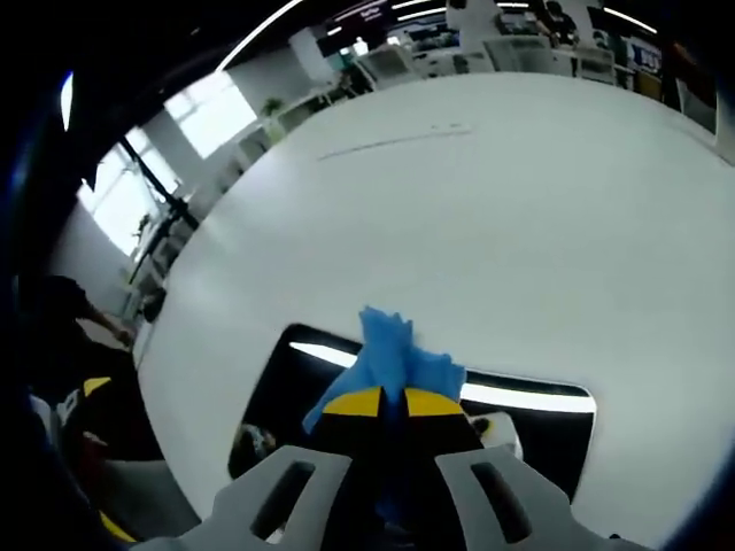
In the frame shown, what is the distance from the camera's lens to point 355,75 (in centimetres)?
279.8

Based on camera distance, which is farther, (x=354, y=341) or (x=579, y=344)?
(x=354, y=341)

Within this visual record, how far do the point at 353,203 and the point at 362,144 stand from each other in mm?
194

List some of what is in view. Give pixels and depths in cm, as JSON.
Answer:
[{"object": "blue cleaning cloth", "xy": [388, 362], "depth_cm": 11.3}]

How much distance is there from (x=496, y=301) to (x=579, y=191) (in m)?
0.153

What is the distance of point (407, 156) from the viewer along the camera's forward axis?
0.295m

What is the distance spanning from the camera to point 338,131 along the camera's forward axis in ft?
1.682

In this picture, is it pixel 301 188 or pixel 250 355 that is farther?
pixel 301 188

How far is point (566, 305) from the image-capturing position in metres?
0.121

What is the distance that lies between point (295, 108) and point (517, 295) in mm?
4232

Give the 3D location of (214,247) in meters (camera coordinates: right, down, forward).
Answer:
(-0.329, -0.067, 0.397)

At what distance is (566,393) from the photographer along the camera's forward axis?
0.091 m

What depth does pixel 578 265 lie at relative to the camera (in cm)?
13.0

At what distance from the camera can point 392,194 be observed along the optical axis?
0.253 meters

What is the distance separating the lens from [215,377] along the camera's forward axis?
20.0 centimetres

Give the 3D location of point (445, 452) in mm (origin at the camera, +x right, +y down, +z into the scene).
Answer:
(21, 55, 61)

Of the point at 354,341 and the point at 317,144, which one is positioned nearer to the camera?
the point at 354,341

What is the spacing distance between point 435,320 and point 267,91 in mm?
5657
